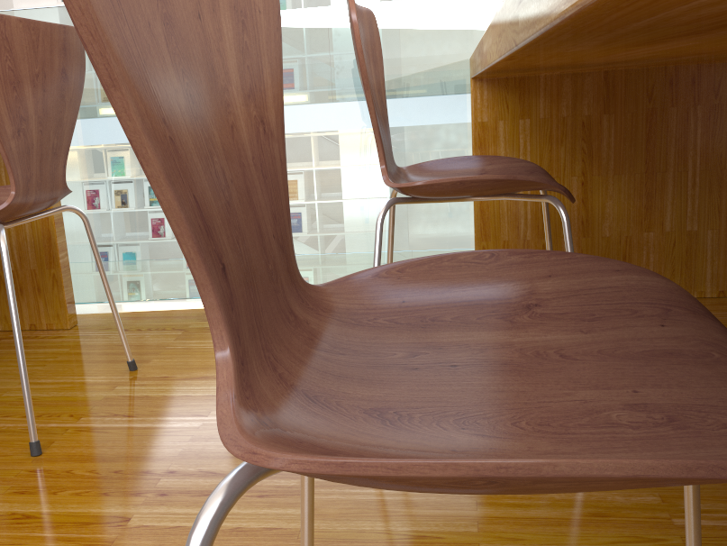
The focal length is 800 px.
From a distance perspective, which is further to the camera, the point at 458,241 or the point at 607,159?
the point at 458,241

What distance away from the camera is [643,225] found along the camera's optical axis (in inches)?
77.0

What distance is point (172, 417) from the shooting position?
4.60ft

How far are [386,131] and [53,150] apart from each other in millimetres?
601

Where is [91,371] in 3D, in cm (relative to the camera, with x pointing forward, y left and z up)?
(167, 58, -21)

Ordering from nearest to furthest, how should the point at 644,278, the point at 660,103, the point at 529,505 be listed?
the point at 644,278
the point at 529,505
the point at 660,103

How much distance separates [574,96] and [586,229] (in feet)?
1.05

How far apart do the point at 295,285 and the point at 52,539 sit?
0.68m

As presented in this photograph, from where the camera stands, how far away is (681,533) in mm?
967

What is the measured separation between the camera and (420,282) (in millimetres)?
635

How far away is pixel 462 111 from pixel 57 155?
1.00 meters

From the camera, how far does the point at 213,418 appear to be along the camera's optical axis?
1.39 metres

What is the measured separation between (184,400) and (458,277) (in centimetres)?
97

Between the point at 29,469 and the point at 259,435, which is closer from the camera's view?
the point at 259,435

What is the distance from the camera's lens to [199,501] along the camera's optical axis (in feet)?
3.60

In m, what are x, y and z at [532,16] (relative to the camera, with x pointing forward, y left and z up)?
(0.45, -0.09, 0.14)

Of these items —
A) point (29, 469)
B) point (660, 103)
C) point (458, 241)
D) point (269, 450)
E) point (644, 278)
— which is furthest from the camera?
point (458, 241)

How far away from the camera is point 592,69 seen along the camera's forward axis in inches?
72.2

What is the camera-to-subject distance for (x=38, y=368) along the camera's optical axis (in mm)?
1710

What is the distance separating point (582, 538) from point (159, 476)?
0.61 meters

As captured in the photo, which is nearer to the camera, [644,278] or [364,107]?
[644,278]

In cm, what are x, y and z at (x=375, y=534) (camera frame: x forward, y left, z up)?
(99, -1, -33)

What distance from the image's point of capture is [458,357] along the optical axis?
0.51 m
